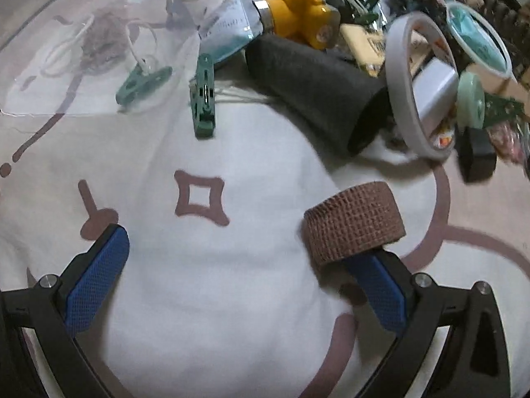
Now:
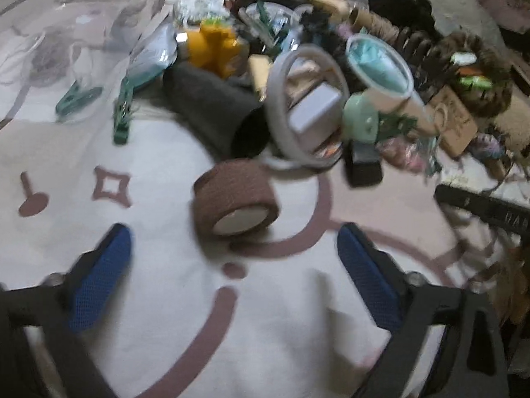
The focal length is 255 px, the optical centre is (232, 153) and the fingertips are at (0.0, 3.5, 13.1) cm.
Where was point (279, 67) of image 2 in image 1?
[399, 39]
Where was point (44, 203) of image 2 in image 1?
[112, 222]
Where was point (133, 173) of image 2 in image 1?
[226, 177]
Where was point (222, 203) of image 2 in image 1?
[362, 238]
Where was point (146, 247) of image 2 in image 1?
[253, 280]
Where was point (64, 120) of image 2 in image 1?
[128, 110]
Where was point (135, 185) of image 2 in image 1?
[232, 194]
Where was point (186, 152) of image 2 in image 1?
[290, 145]
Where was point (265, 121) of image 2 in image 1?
[390, 107]
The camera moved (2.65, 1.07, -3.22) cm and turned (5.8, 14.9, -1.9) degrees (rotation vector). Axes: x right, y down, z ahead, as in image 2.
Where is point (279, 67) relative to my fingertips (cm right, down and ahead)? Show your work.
Same point in image 1: (399, 39)
Lens distortion: too large to triangulate
Depth: about 15.3 cm
Right of the camera: about 3.0 cm
Down from the camera: about -5.5 cm
From the fingertips = (right, down, depth) - fingertips = (3.0, -5.5, 15.3) - (0.0, 3.5, 13.1) = (3.0, -9.0, 2.2) cm
Between the fingers? no
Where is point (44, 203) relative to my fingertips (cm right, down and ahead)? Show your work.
Same point in image 1: (112, 222)
Lens distortion: too large to triangulate
Depth: about 12.1 cm
Right of the camera: about -11.4 cm
Down from the camera: about 3.0 cm
From the fingertips = (right, down, depth) - fingertips = (-11.4, 3.0, 12.1) - (0.0, 3.5, 13.1) = (-11.4, -0.5, -1.0) cm
Between the fingers? no
